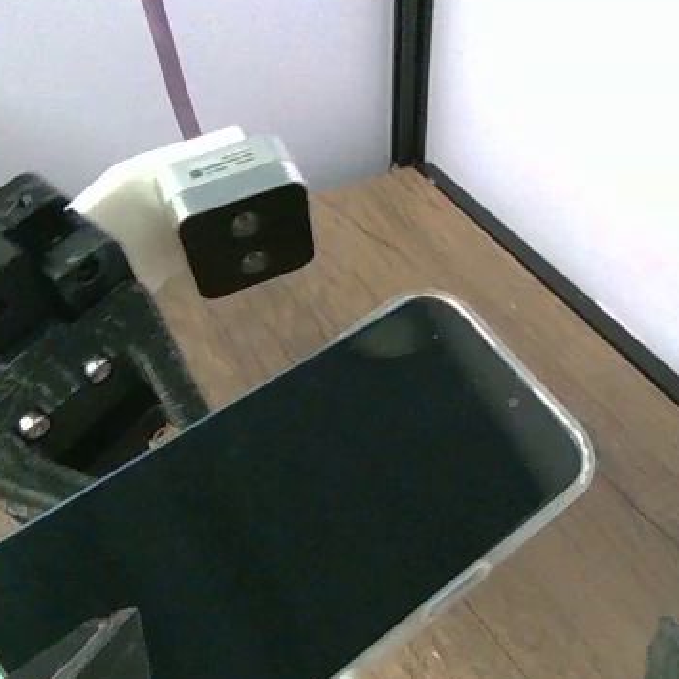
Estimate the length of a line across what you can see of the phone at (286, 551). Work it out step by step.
Physical size ~ 7.1 cm
Edges: (187, 430), (375, 659)
Size in the image = sqrt((375 - 187)**2 + (659 - 430)**2) = 296 px
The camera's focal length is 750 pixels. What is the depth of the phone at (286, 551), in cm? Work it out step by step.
Depth = focal length * physical size / size in the image = 750 * 7.1 / 296 = 18.0 cm
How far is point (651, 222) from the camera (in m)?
0.57
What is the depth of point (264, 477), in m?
0.18
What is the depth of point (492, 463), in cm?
19.5
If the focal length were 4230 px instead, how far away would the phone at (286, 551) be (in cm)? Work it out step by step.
Depth = focal length * physical size / size in the image = 4230 * 7.1 / 296 = 101.5 cm
